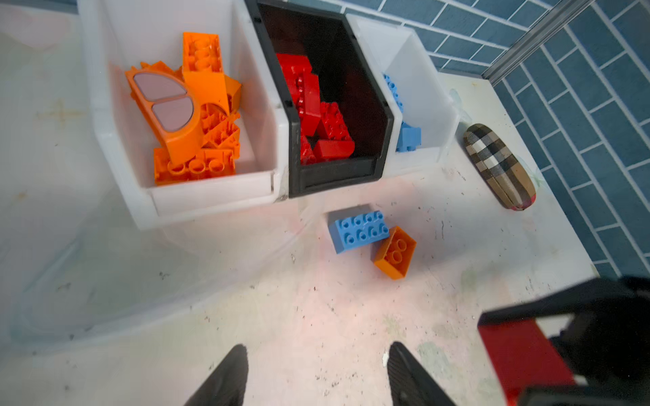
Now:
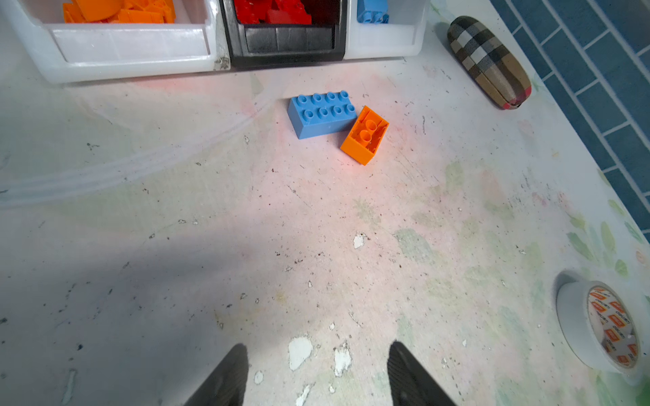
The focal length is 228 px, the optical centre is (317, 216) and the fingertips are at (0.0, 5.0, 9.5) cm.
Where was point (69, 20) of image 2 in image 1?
[159, 168]
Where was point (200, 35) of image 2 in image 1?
[268, 181]
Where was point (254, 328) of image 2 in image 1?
out of view
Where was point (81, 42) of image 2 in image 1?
[173, 199]
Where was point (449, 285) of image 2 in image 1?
[464, 400]
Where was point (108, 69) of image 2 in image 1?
[189, 215]
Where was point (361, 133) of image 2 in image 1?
[393, 254]
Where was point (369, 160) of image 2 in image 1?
[398, 278]
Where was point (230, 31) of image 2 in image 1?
[293, 176]
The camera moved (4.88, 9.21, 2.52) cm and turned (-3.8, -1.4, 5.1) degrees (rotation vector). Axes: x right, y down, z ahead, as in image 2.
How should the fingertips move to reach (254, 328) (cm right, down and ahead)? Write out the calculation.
Match in image 1: out of view, so can't triangulate
Depth ≈ 16.4 cm
Right of the camera ≈ -4.5 cm
Down from the camera ≈ 7.5 cm
From the fingertips = (right, down, depth) − fingertips = (-4.5, 7.5, 16.4) − (0.0, 5.0, 9.5) = (-4.5, 2.5, 6.9) cm
Between the fingers? no
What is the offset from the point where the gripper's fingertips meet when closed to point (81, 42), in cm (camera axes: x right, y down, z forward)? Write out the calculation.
Match in image 1: (173, 199)
Lens distortion: small
With the camera's turn undone = (173, 199) rotated by (3.8, 1.4, -5.1) degrees = (178, 197)
Disparity in y = 197 − 42 = 155 px
Pixels from centre = 197 − 216 = -19 px
Depth = (focal length × move down − pixels from centre × move ahead) / disparity = (228 × 9.21 − (-19) × 2.52) / 155 = (2099.88 − (-47.88)) / 155 = 2147.76 / 155 = 13.9 cm
Right of the camera ≈ -14.4 cm
Down from the camera ≈ -10.0 cm
From the fingertips = (right, down, depth) − fingertips = (-14.4, -10.0, 13.9) − (0.0, 5.0, 9.5) = (-14.4, -15.0, 4.4) cm
Between the fingers? no
